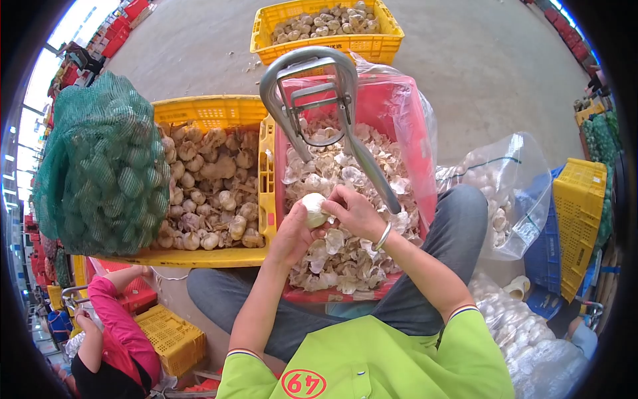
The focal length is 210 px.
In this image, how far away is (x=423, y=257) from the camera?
0.971ft

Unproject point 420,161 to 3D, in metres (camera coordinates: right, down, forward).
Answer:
(0.272, -0.109, 0.484)

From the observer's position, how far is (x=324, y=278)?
440 millimetres

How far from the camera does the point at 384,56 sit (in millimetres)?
656

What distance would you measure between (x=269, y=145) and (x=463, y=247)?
1.462 ft

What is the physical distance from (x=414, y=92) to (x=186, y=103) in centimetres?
62.5

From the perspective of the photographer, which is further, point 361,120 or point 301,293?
point 361,120

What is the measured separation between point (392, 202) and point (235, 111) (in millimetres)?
444

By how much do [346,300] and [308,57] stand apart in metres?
0.50

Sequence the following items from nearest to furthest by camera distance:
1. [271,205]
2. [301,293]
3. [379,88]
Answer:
[271,205] < [301,293] < [379,88]

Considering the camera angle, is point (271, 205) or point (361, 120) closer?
point (271, 205)

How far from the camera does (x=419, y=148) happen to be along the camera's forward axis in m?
0.48

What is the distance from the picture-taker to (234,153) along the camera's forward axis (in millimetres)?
600

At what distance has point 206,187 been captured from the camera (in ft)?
1.94

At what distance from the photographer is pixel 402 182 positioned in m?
0.52

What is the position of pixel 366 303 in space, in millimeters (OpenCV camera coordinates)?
(137, 280, 510)

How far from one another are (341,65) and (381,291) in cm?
47.9

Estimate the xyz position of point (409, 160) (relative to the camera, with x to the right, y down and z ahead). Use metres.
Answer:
(0.255, -0.116, 0.519)

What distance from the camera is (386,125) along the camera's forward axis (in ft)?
1.91

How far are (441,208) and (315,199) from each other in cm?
25.0

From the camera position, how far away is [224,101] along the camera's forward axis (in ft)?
1.39

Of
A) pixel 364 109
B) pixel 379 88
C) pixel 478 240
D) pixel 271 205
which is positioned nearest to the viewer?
pixel 478 240
